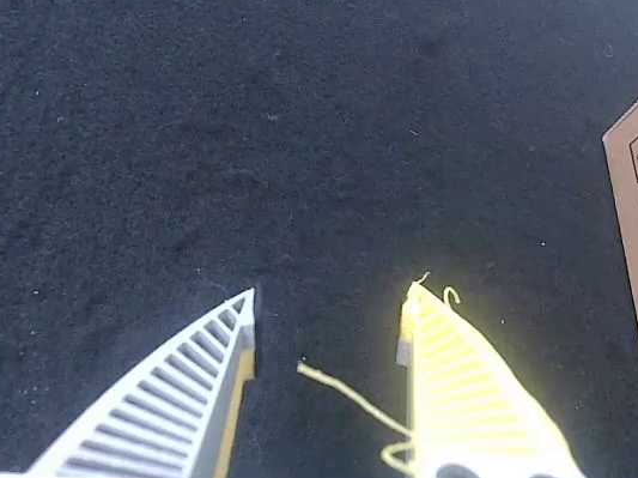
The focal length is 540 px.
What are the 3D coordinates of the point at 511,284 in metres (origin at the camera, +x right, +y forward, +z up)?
(0.080, 0.226, -0.019)

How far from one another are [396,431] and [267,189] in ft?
0.342

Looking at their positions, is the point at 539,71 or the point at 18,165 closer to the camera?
the point at 18,165

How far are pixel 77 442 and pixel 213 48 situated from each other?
20.9 cm

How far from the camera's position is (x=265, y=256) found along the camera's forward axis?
20.8cm

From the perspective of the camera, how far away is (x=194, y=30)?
25.9 centimetres

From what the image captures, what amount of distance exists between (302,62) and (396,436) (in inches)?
6.84

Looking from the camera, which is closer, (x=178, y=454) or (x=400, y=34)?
(x=178, y=454)

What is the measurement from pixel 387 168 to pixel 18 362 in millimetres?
159

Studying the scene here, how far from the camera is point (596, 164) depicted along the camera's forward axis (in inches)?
10.66

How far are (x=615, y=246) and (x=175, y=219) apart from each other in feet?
0.636

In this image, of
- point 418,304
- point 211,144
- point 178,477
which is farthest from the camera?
point 211,144

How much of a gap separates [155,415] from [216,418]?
0.011m

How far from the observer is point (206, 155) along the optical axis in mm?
225

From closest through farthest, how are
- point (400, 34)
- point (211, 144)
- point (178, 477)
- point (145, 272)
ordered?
1. point (178, 477)
2. point (145, 272)
3. point (211, 144)
4. point (400, 34)

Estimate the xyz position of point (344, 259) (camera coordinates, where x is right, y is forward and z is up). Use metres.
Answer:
(0.010, 0.215, -0.008)

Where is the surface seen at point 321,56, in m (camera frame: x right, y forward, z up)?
(0.001, 0.268, 0.090)

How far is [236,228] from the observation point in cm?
21.1

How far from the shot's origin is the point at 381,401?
0.627ft

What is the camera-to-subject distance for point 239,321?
0.395 ft

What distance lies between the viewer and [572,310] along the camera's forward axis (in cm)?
22.6

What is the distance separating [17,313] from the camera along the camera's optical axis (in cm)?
17.8
